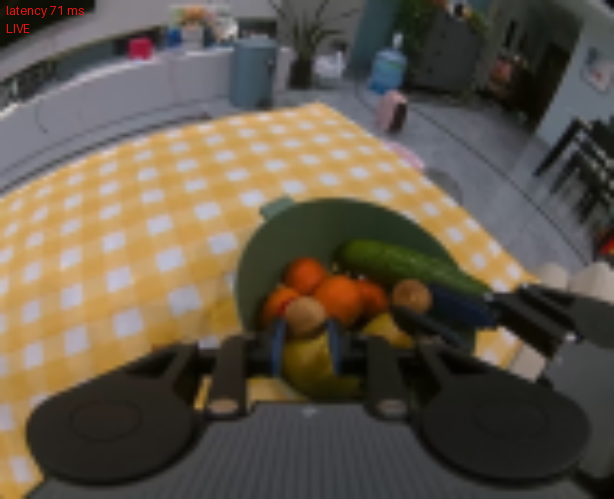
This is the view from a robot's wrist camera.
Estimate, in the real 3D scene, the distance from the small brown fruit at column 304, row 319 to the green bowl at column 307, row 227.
about 13.1 centimeters
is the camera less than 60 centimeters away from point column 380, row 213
yes
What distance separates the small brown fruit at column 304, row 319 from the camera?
about 14.8 centimeters
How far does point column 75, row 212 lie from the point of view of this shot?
about 29.3 centimeters
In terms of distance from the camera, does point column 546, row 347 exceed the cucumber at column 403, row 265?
no
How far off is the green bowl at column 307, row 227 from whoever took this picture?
about 26.5 centimeters
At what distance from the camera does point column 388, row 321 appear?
about 22.1 centimeters
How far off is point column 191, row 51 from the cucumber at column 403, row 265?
about 172.6 centimeters
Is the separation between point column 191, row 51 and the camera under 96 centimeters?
no
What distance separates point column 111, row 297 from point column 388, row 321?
about 26.4 centimeters
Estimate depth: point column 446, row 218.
about 41.8 centimeters
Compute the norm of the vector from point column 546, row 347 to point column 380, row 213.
about 19.5 centimeters
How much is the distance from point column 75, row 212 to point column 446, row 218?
about 55.4 centimeters
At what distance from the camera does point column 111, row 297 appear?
about 23.9 centimeters
